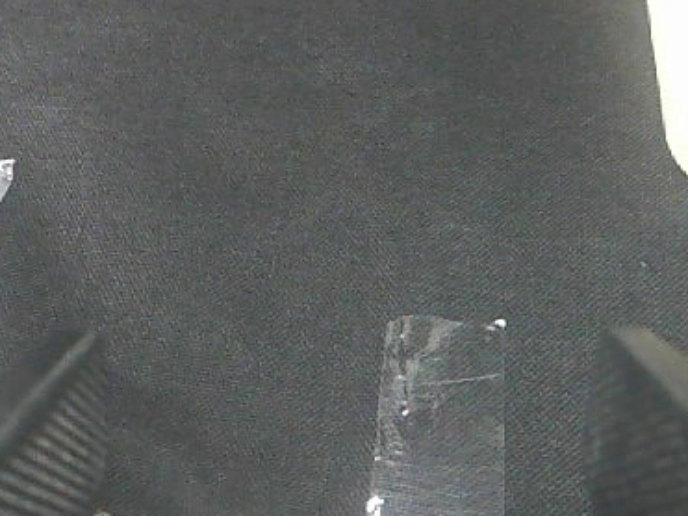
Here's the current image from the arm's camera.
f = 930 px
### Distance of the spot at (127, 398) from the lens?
35.8 centimeters

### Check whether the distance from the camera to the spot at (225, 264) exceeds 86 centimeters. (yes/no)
no

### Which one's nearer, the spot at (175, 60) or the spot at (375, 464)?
the spot at (375, 464)

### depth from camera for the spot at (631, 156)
39.5 centimeters

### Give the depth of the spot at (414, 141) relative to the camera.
40.5 centimeters

